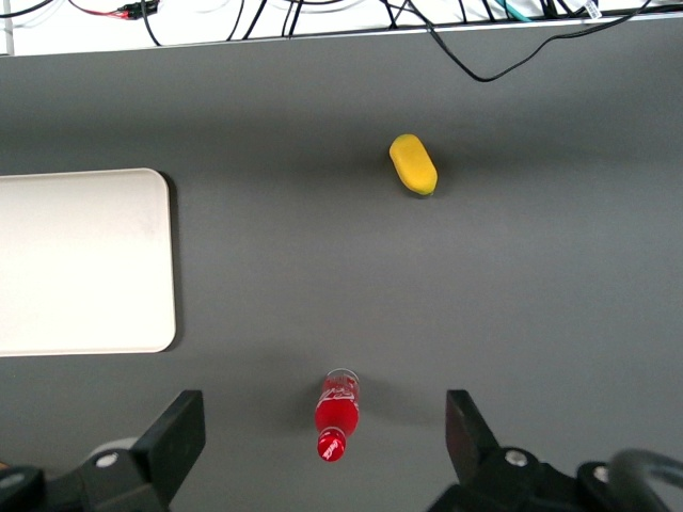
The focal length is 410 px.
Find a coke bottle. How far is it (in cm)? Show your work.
Position in the image: (337, 404)
Edges: (315, 414), (357, 416)
Apparent size = sqrt((357 - 315)^2 + (416 - 414)^2) = 42 px
Actual size: about 5.0 cm
Depth = focal length * actual size / apparent size = 410 * 5.0 / 42 = 48.8 cm
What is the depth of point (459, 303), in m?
0.587
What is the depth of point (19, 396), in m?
0.617
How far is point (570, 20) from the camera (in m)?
0.574
